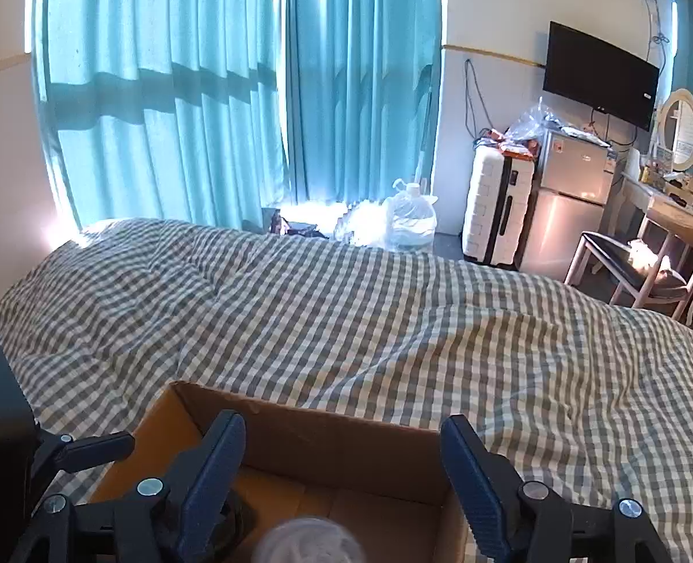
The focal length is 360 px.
(1) Which is closer: the spot at pixel [494, 318], the spot at pixel [173, 105]?
Solution: the spot at pixel [494, 318]
(2) I'd like to know which is nearer the camera: the spot at pixel [374, 47] or the spot at pixel [348, 387].
Solution: the spot at pixel [348, 387]
(3) Work out how far the spot at pixel [618, 228] is from the camera's viewpoint. [inches]
Solution: 67.2 inches
(4) For this image, determine the depth of the spot at pixel [265, 225]. [inches]
Solution: 79.0 inches
(5) In this picture, how far from the camera is the spot at pixel [482, 371], in inches?
Solution: 14.2 inches
(6) Please give distance of the spot at pixel [482, 371] from the spot at pixel [173, 105]. [inches]
Solution: 53.6 inches
